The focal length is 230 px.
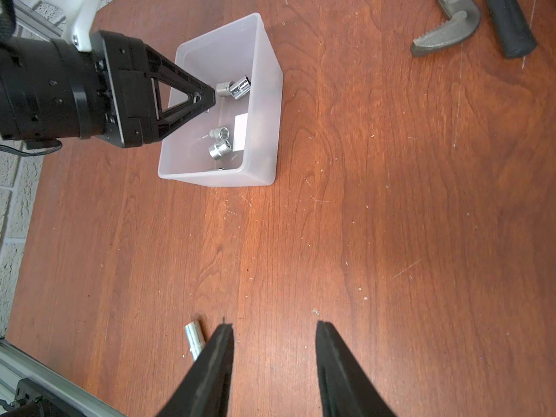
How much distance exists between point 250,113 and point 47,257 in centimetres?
55.8

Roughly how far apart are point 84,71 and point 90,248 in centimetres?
36.7

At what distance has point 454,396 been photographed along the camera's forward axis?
172 mm

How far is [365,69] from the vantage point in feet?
0.772

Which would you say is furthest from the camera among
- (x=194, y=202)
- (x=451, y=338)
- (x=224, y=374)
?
(x=194, y=202)

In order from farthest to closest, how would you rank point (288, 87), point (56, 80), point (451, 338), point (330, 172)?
point (288, 87) > point (330, 172) > point (451, 338) > point (56, 80)

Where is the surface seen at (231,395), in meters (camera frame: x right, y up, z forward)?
(-0.048, -0.179, 0.243)

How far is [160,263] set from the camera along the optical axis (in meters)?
0.325

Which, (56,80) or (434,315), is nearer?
(56,80)

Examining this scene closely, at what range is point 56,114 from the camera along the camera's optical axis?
14.7 centimetres

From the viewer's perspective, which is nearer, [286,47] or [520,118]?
[520,118]

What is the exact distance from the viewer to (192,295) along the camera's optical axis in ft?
0.945

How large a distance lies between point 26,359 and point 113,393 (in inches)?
10.96

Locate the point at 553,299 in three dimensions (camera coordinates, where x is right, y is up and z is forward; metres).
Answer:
(0.184, -0.057, 0.158)

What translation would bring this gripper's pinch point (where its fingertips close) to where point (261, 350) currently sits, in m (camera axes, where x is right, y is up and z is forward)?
(-0.017, -0.083, 0.141)

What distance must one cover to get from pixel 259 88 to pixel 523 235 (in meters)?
0.232

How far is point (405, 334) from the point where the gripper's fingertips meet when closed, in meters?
0.145

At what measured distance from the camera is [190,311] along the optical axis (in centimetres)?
28.5

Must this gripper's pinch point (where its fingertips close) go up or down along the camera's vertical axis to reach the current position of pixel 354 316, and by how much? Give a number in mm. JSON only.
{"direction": "down", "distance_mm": 39}

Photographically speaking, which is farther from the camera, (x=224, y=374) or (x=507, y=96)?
(x=507, y=96)

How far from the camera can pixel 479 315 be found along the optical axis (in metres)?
0.171

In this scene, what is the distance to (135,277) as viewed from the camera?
1.130 feet

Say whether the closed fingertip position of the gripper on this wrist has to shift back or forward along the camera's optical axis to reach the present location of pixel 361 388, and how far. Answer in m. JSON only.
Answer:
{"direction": "back", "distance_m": 0.033}

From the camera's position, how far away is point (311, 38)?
0.270 m

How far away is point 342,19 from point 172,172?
0.244 meters

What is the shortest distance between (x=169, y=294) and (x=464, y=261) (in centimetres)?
31.9

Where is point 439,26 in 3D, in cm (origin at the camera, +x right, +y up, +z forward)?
(13.7, 14.4, 19.7)
